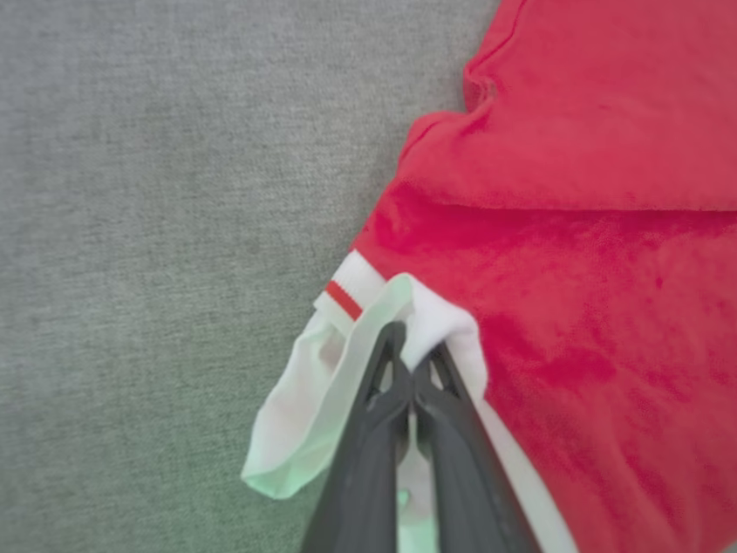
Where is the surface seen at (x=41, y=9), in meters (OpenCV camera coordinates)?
(-0.103, -0.085, 0.139)

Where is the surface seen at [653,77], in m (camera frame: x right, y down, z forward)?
(0.115, -0.081, 0.157)

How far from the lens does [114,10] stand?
0.463ft

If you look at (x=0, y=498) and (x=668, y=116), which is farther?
(x=668, y=116)

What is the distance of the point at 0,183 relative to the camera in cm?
12.7

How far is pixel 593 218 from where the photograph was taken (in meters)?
0.144

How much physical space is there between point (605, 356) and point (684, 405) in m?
0.035

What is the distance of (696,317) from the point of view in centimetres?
14.3

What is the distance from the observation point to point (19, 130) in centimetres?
13.0

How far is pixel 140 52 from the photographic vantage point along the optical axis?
0.139m

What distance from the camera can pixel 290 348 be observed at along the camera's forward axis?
0.425 feet

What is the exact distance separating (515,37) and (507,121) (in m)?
0.036

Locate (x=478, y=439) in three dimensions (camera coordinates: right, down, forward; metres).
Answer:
(0.018, 0.026, 0.067)

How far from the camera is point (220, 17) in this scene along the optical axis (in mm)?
144

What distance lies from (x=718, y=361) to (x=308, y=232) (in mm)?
153

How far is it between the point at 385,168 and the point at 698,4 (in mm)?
164

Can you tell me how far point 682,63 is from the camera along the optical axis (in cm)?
16.0

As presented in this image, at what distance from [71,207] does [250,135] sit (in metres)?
0.054

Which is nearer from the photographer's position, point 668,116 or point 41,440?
point 41,440

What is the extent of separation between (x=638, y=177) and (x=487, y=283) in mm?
70
